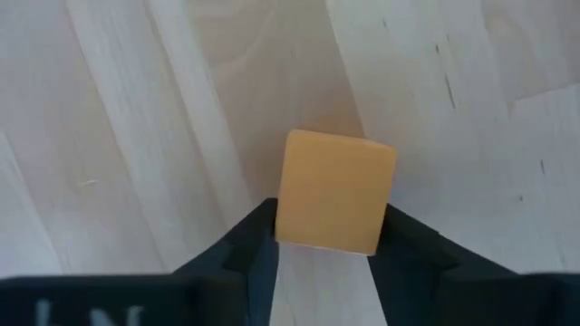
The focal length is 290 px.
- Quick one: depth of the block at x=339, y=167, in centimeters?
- 7.7 cm.
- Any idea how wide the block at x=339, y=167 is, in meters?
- 0.029 m.
